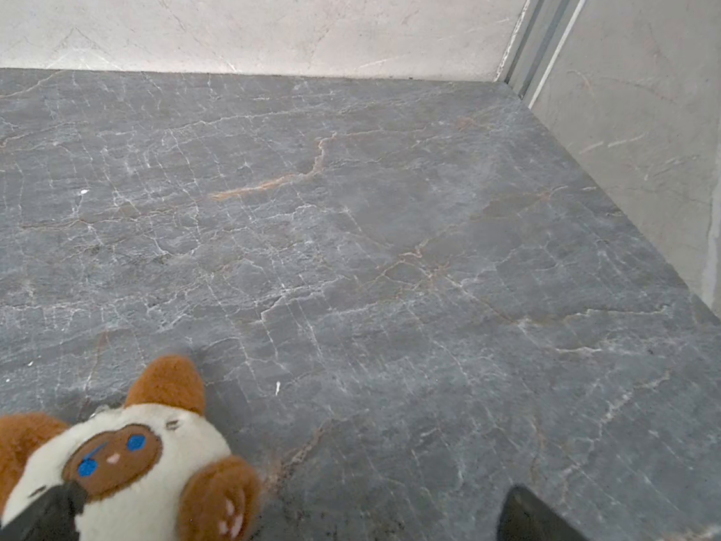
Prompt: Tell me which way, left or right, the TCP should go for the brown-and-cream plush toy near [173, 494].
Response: Left

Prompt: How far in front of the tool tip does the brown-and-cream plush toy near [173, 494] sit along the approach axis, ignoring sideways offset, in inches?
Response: 1.0 in

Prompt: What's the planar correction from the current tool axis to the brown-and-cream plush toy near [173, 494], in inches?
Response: Left by 1.6 in and down by 1.2 in

